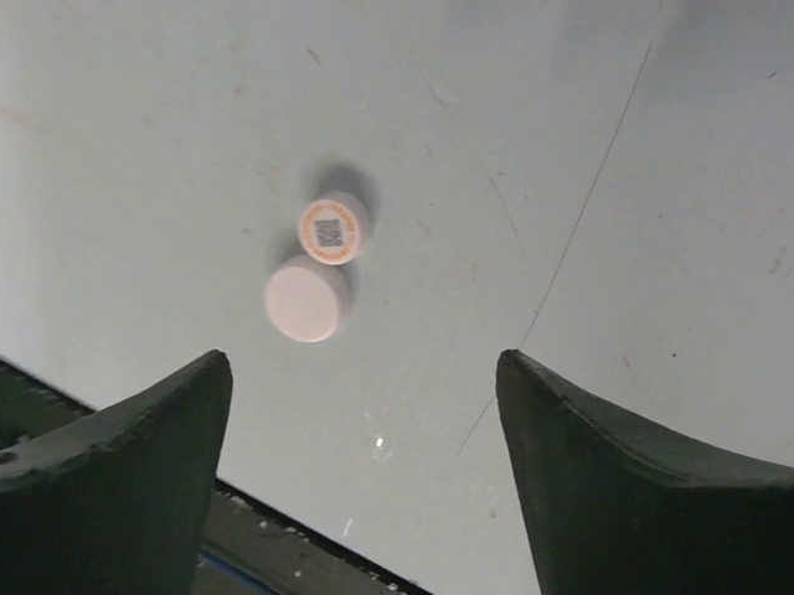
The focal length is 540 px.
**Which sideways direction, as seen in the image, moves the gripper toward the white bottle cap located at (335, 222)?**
left

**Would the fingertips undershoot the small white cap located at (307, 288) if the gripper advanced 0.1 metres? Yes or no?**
no

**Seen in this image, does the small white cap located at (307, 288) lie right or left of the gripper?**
left

